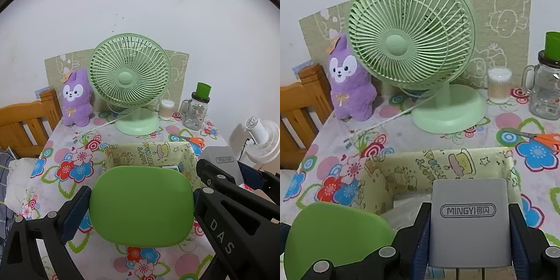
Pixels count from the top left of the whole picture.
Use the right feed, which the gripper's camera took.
Of the yellow cartoon-print box at (436, 168) and the grey plug charger at (470, 222), the camera is farther from the yellow cartoon-print box.
Of the spot at pixel (457, 215) and the spot at pixel (421, 128), the camera is farther from the spot at pixel (421, 128).
Of the spot at pixel (520, 52) and the spot at pixel (472, 45), the camera is farther from the spot at pixel (520, 52).
Of the spot at pixel (519, 248) and the spot at pixel (298, 254), the camera is farther from the spot at pixel (298, 254).
The spot at pixel (315, 7) has a depth from the camera of eighteen inches.
